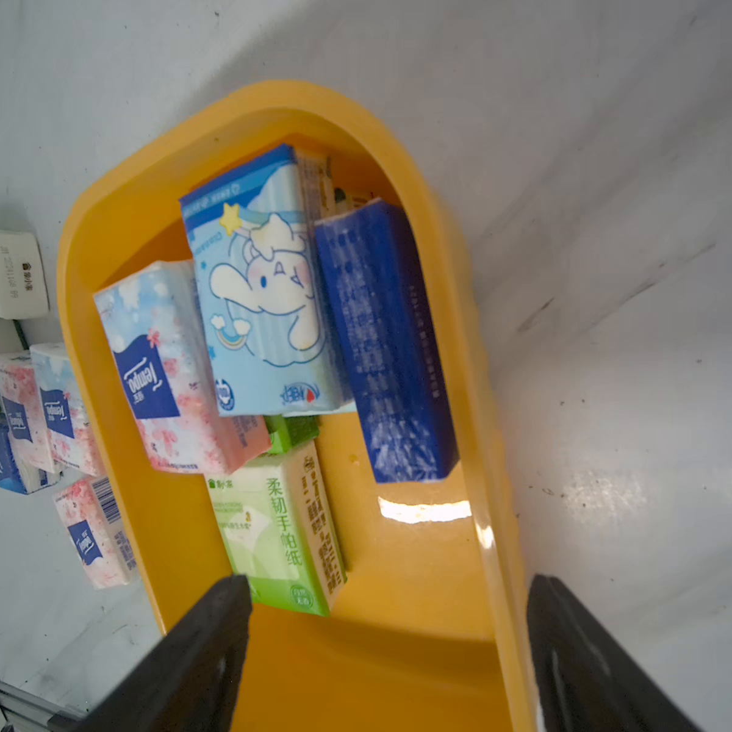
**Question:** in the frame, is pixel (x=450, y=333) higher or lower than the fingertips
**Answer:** In the frame, pixel (x=450, y=333) appears higher than the fingertips.

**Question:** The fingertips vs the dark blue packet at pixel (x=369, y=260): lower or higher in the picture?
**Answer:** In the picture, the fingertips appear lower than the dark blue packet at pixel (x=369, y=260).

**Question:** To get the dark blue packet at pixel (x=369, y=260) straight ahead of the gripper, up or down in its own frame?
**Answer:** The gripper should go up.

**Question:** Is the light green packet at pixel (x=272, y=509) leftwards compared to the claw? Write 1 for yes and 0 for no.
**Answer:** 1

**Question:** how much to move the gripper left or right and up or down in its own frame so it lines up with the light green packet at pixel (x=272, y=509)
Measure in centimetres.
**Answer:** You'd move 5.1 centimetres left and 4.1 centimetres down.

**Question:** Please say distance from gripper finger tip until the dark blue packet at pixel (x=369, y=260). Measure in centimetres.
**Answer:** Something like 7.8 centimetres.

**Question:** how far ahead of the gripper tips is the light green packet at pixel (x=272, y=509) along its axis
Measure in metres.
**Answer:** Something like 0.068 metres.

